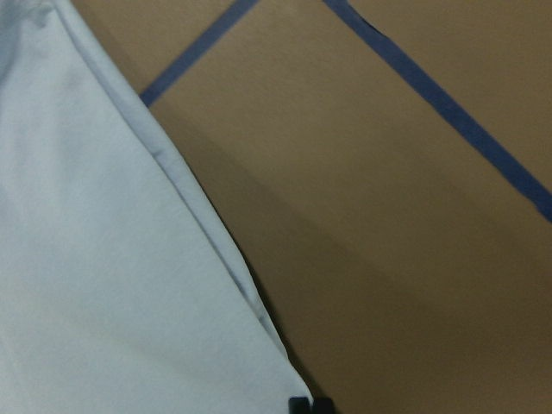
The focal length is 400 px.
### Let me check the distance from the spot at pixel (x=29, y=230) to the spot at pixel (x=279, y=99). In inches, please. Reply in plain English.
Straight-line distance, the spot at pixel (x=29, y=230) to the spot at pixel (x=279, y=99): 6.4 inches.

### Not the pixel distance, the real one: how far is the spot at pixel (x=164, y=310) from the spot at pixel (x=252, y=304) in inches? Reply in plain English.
The spot at pixel (x=164, y=310) and the spot at pixel (x=252, y=304) are 1.9 inches apart.

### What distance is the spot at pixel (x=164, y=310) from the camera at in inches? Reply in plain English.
The z-distance from the camera to the spot at pixel (x=164, y=310) is 8.4 inches.

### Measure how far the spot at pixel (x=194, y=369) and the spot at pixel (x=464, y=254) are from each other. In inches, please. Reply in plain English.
The spot at pixel (x=194, y=369) and the spot at pixel (x=464, y=254) are 5.9 inches apart.

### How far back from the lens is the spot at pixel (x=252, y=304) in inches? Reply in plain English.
In camera coordinates, the spot at pixel (x=252, y=304) has a depth of 8.2 inches.

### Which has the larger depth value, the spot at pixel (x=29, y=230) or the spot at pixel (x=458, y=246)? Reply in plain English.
Comparing the spot at pixel (x=29, y=230) with the spot at pixel (x=458, y=246), the object at greater depth is the spot at pixel (x=29, y=230).

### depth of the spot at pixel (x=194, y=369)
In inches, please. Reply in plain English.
In camera coordinates, the spot at pixel (x=194, y=369) has a depth of 8.3 inches.

